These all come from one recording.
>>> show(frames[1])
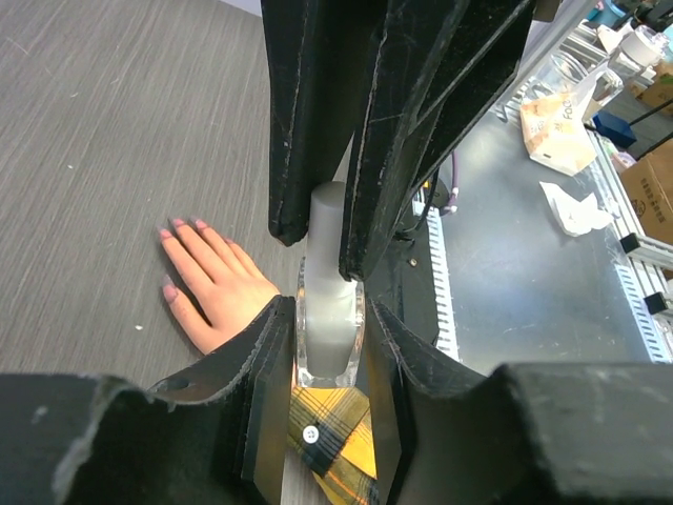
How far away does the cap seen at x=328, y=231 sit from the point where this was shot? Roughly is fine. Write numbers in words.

One hundred two millimetres.

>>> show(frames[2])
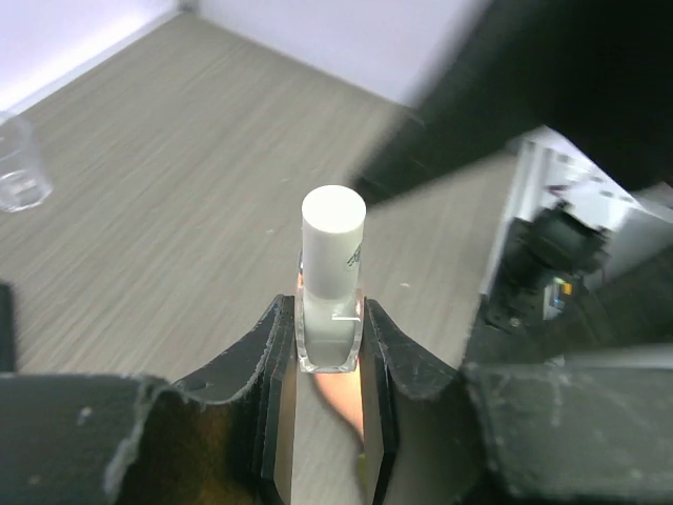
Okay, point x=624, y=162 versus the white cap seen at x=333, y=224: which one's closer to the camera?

The white cap seen at x=333, y=224.

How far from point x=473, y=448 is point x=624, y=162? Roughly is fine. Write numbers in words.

One hundred nineteen millimetres.

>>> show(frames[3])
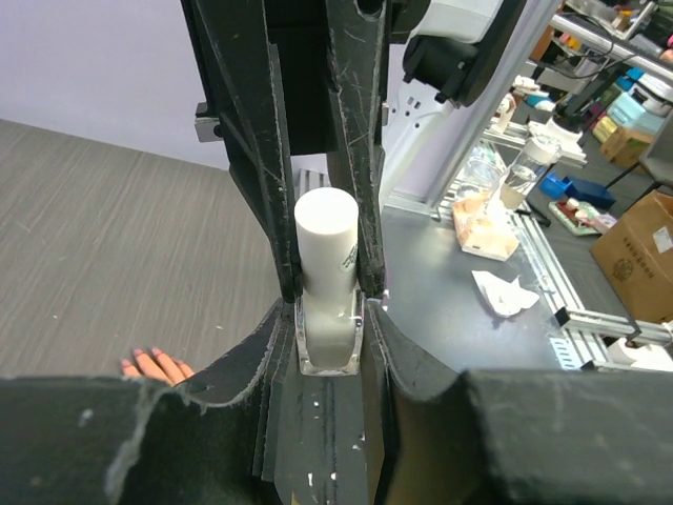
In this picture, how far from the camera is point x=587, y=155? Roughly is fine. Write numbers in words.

Three thousand eight hundred fifty-one millimetres.

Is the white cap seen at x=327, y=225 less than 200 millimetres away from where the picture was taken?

Yes.

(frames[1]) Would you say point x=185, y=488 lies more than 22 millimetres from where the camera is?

Yes.

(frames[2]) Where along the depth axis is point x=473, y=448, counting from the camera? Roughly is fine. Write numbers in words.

Thirty-six millimetres.

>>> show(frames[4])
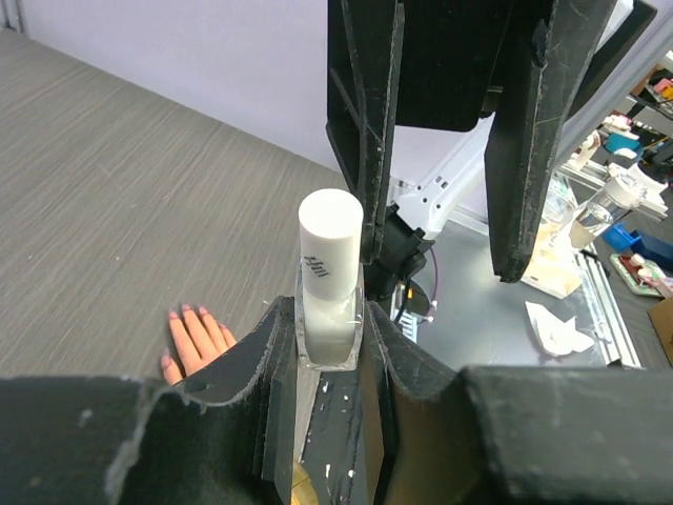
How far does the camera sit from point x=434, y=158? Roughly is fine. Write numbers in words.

Eight hundred nineteen millimetres.

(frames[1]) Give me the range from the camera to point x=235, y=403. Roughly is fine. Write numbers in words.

Sixty-four millimetres.

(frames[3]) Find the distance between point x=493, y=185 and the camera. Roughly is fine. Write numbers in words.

Eight hundred forty-three millimetres.

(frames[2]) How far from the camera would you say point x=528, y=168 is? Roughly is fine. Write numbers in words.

Seven hundred seventeen millimetres.

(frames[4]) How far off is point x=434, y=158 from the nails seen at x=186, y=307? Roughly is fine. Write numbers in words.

Five hundred fifty-seven millimetres.

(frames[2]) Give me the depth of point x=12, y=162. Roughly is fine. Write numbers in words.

Four hundred fifty-nine millimetres.

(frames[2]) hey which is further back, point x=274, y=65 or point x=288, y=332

Point x=274, y=65.

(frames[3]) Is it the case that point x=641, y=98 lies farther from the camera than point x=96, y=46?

Yes.

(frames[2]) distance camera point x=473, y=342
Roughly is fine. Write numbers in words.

Five hundred eleven millimetres.

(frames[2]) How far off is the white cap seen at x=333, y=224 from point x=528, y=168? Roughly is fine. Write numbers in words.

Seven hundred twenty millimetres.

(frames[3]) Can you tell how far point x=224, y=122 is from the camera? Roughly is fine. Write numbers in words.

One hundred fifty-four millimetres.

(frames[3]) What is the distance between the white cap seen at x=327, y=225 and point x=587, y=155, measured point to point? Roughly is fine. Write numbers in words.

Four thousand five hundred thirty-one millimetres.

